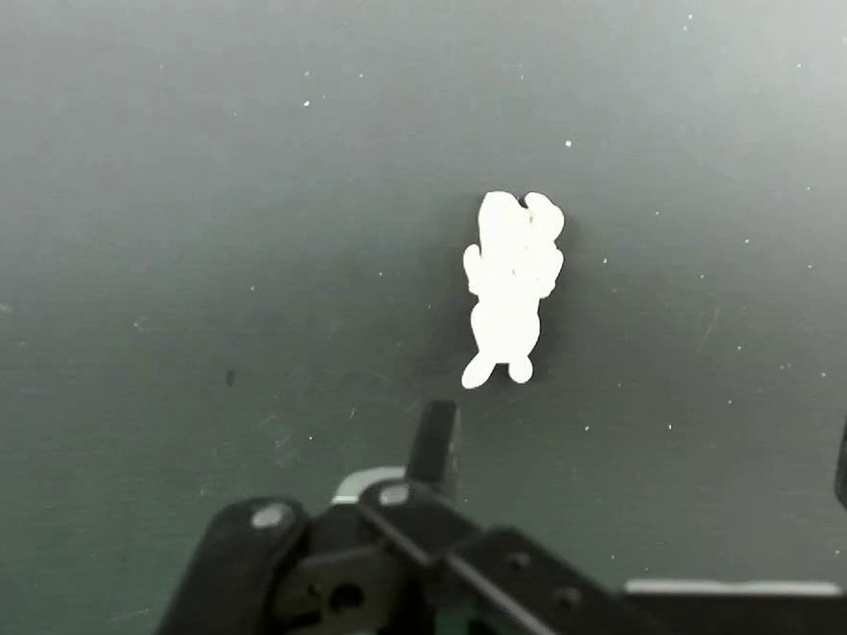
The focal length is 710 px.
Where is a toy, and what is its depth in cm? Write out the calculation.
Position in the image: (510, 289)
Opposite edges: (512, 379), (513, 197)
Apparent size = √((513 − 512)² + (379 − 197)²) = 182 px
Real size ≈ 9.4 cm
Distance = focal length × real size ÷ apparent size = 710 × 9.4 ÷ 182 = 36.7 cm
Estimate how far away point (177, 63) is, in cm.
32.2
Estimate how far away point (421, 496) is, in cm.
11.6
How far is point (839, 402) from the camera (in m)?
0.391
